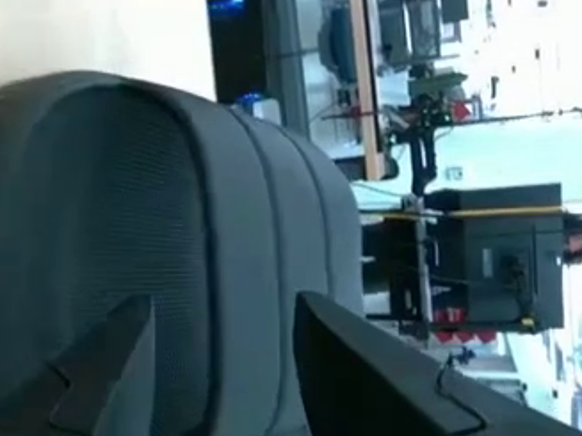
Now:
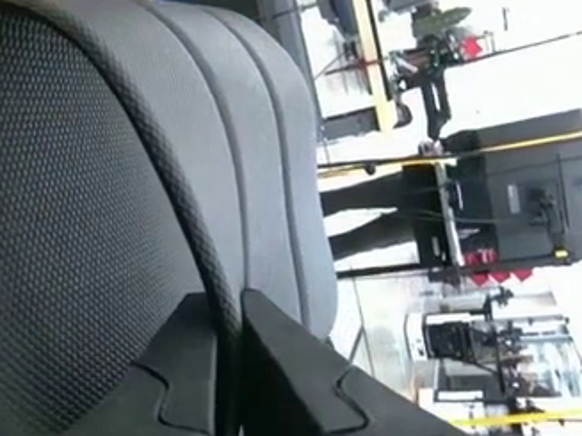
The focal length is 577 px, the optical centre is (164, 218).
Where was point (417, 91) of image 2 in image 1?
[406, 147]
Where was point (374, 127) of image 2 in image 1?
[362, 176]
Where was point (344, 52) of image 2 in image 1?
[338, 99]
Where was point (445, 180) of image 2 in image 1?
[424, 237]
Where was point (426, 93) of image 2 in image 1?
[414, 150]
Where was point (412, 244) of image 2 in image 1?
[385, 295]
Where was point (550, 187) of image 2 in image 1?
[523, 256]
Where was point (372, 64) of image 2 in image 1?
[367, 116]
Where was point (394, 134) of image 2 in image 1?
[380, 185]
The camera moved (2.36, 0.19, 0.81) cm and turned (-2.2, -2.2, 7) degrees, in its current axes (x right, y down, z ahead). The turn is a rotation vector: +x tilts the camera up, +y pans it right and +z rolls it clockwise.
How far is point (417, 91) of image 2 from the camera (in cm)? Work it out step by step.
In image 1: (406, 147)
Lens distortion: small
Corrected for the turn = (406, 147) rotated by (2.2, 2.2, -7) degrees = (422, 92)
Parallax in x = 422 - 417 = 5 px, too small to triangulate
Depth ~ 249.5 cm
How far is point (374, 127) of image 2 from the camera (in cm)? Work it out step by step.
In image 1: (362, 176)
Lens distortion: small
Corrected for the turn = (362, 176) rotated by (2.2, 2.2, -7) degrees = (380, 127)
Parallax in x = 380 - 374 = 6 px, too small to triangulate
Depth ~ 232.6 cm
